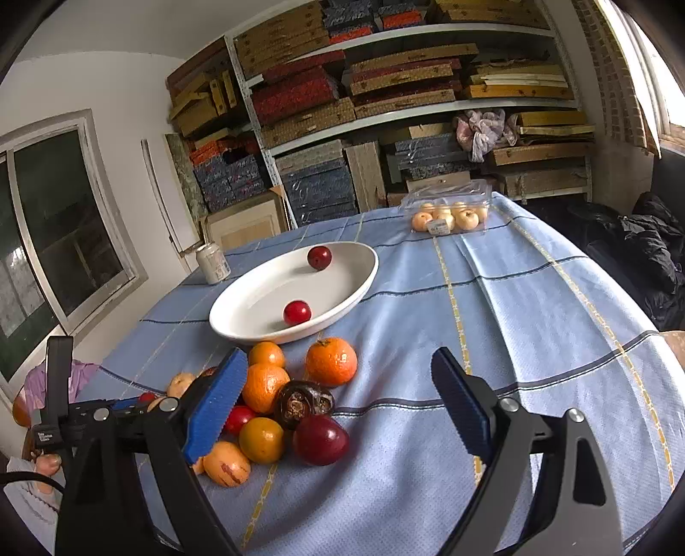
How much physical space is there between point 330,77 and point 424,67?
48.1 centimetres

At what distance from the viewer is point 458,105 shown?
997 millimetres

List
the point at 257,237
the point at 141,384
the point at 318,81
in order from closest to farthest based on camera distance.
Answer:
1. the point at 141,384
2. the point at 318,81
3. the point at 257,237

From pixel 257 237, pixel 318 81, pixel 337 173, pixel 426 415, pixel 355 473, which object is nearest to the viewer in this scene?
pixel 355 473

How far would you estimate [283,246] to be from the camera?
25.93 inches

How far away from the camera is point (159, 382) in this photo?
29.3cm

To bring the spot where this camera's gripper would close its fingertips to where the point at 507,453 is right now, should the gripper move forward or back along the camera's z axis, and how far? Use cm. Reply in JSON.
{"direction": "back", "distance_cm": 8.3}

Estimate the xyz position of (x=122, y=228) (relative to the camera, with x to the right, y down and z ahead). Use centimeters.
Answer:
(-122.4, -30.3, 109.3)

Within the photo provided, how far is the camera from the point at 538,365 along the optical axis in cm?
16.5

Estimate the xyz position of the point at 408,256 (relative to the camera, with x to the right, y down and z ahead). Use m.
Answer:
(0.111, -0.040, 0.407)

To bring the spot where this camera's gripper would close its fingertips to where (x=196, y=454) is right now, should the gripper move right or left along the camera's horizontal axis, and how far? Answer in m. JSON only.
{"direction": "left", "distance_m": 0.044}

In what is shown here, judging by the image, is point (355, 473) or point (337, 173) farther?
point (337, 173)

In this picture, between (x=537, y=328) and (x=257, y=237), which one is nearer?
(x=537, y=328)

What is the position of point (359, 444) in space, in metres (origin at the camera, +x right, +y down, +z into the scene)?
(0.015, 0.116, 0.161)

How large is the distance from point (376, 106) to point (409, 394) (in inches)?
52.31

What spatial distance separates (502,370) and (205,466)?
25.3cm

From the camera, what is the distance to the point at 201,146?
4.789 feet

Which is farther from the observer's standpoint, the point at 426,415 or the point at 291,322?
the point at 291,322

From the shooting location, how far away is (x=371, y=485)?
132mm

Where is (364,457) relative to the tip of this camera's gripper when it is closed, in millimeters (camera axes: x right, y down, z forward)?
(17, 83, 20)

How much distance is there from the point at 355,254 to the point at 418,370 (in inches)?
9.29

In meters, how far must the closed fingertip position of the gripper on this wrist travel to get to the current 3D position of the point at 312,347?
0.105

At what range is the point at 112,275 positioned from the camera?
1079mm

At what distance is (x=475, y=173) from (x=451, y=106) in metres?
0.381

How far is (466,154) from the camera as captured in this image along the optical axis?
111.7cm

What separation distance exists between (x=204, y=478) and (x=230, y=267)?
551mm

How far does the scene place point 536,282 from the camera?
24.9 centimetres
